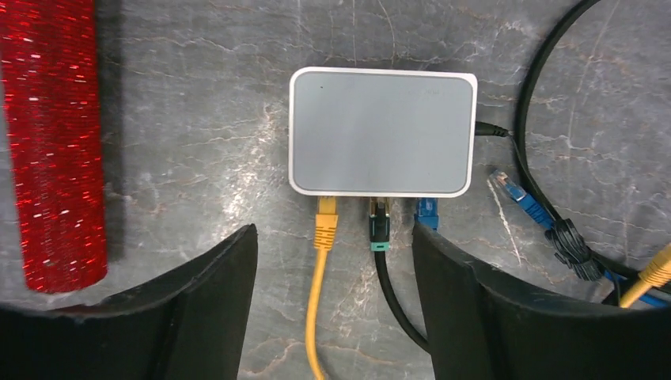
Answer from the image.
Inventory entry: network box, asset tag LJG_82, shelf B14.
**Question:** I'm wondering how far the surface at x=425, y=28 is from the point at x=506, y=187. Tell me briefly.
**Answer:** Around 11cm, point to point.

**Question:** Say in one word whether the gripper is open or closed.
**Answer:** Open

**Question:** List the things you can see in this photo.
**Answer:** A grey box with a white rim, yellow, black and blue cables, a red glittery object and two black gripper fingers are in view on a grey surface.

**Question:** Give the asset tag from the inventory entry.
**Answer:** LJG_82

**Question:** Please tell me whether the surface at x=92, y=325 or the surface at x=391, y=320 is farther from the camera. Tell me briefly.
**Answer:** Looks like the surface at x=391, y=320.

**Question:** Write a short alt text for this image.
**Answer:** A robot gripper's view of a small grey box with cables plugged into it, beside a sparkly red object on a grey marbled surface.

**Question:** Let me check the distance from the grey switch at x=381, y=131 to the surface at x=92, y=325. Tell me briefly.
**Answer:** 16cm

**Question:** Which lies at a shorter distance from the camera: the grey switch at x=381, y=131 or the point at x=506, y=187? Tell me briefly.
**Answer:** Should be the grey switch.

